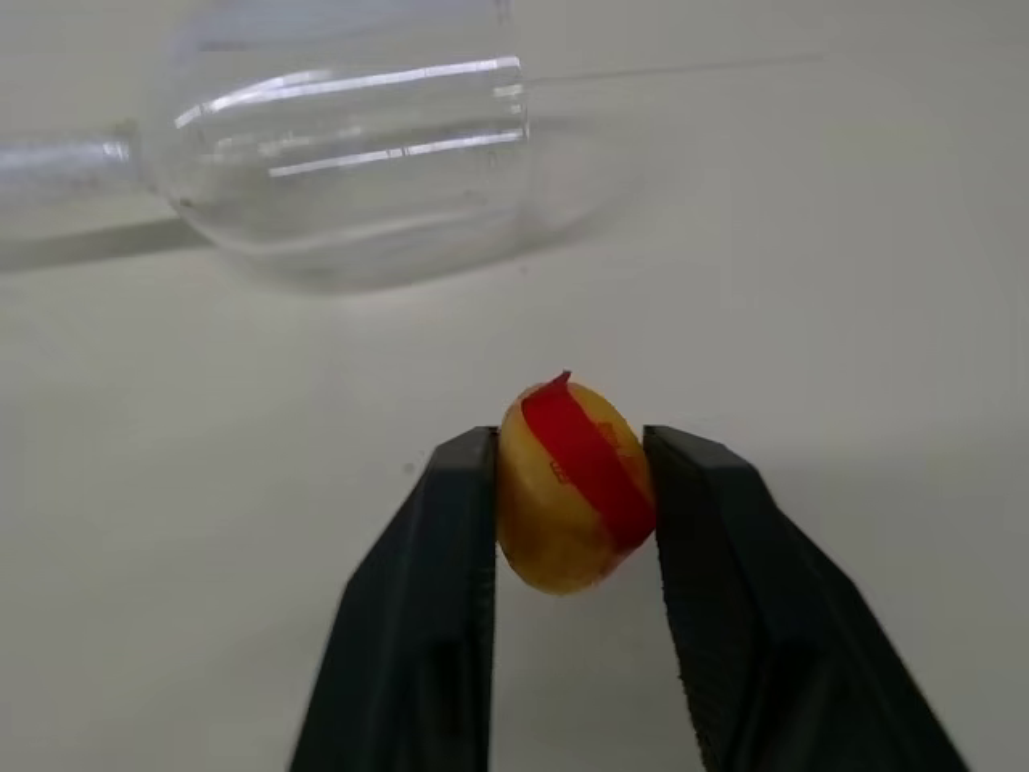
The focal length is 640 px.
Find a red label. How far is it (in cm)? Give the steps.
Position in the image: (584, 454)
Endpoints: (541, 389), (647, 536)
Size in pixels = √((647 − 541)² + (536 − 389)²) = 181 px
True size ≈ 2.5 cm
Depth = focal length × true size ÷ size in pixels = 640 × 2.5 ÷ 181 = 8.8 cm
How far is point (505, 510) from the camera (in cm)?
8.6
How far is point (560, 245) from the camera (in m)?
0.187
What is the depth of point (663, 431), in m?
0.091
